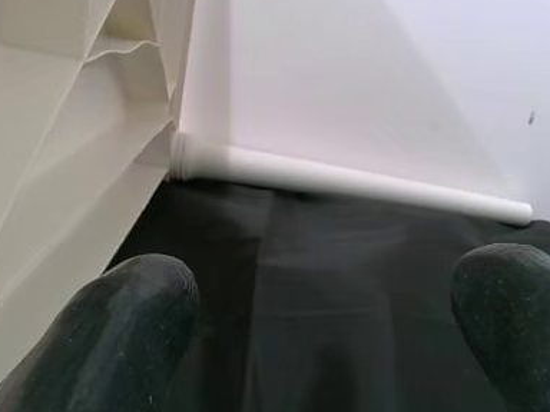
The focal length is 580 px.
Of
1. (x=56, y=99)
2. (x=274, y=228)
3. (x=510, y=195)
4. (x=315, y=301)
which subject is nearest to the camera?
(x=56, y=99)

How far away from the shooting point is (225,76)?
0.593m

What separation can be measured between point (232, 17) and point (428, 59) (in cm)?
20.2

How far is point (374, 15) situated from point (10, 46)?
0.431 metres

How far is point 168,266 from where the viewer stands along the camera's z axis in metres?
0.094

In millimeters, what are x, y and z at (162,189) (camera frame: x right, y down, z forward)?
(-101, -15, 517)

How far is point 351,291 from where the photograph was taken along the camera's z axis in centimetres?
34.4

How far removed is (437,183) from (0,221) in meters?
0.520

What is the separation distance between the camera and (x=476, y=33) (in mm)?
581

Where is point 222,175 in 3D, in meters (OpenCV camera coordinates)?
(-0.054, -0.031, 0.586)

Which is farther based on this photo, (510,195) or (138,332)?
(510,195)

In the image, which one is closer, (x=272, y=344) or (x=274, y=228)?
(x=272, y=344)

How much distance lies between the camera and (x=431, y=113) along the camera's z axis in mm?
602

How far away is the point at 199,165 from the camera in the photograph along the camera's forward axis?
1.906 feet

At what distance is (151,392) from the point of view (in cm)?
7.6

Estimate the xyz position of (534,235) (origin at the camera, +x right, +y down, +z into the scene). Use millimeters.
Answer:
(241, 27, 536)

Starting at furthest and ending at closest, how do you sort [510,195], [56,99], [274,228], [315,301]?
[510,195] → [274,228] → [315,301] → [56,99]

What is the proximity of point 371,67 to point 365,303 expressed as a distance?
1.088ft

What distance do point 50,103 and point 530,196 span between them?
54.3 centimetres

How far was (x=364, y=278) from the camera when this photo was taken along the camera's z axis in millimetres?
365

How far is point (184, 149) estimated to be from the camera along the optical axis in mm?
567

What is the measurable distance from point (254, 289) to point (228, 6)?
35.1cm

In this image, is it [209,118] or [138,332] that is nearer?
[138,332]
